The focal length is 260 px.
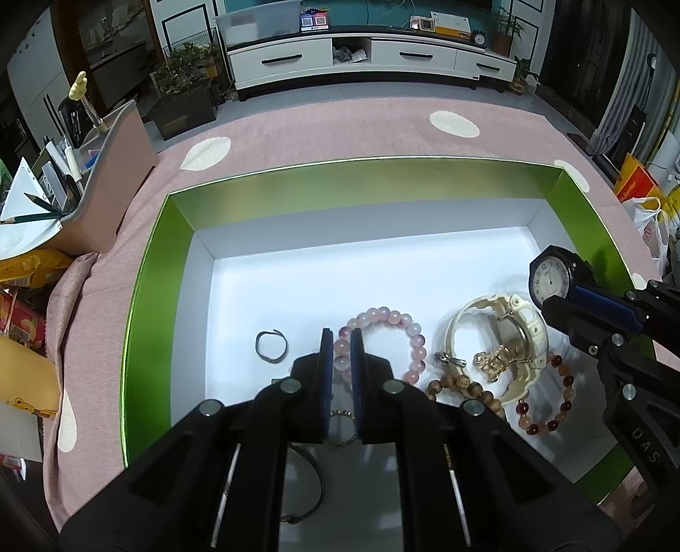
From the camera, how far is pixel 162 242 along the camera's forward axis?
0.116 meters

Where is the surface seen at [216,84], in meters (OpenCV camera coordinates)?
(-0.779, -1.171, 1.208)

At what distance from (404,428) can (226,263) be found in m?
0.164

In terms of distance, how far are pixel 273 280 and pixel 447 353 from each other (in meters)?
0.119

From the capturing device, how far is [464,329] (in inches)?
5.95

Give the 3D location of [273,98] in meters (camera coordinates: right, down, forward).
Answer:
(-0.396, -1.023, 1.290)

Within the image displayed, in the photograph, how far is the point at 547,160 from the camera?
0.258 meters

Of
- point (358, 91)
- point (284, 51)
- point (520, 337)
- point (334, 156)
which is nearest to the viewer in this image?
point (520, 337)

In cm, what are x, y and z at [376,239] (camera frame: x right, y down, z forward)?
(2.6, -2.1, 18.5)

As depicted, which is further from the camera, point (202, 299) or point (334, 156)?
point (334, 156)

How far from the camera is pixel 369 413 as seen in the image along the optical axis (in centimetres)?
7.1

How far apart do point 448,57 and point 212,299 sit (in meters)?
1.931

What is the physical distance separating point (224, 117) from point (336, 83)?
0.730 metres

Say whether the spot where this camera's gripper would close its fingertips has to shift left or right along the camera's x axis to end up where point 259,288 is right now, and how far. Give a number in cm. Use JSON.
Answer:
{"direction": "left", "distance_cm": 5.4}

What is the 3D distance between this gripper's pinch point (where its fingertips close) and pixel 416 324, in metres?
0.052

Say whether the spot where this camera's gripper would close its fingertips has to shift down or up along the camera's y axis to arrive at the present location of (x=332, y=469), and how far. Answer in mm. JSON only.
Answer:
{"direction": "down", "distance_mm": 75}

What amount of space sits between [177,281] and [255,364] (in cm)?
6.7

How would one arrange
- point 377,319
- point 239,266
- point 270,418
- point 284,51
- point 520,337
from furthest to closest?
1. point 284,51
2. point 239,266
3. point 377,319
4. point 520,337
5. point 270,418

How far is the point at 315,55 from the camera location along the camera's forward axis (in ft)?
3.741

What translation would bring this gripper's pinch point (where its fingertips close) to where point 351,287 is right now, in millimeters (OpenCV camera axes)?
(8, -23, 39)

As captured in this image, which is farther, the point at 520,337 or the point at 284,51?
the point at 284,51

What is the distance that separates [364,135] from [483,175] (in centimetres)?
16.9

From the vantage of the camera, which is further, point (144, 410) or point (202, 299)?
point (202, 299)

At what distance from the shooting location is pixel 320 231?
0.559 ft

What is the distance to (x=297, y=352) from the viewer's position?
149mm

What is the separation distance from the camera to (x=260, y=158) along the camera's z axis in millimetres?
250

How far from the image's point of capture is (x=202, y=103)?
109.5 cm
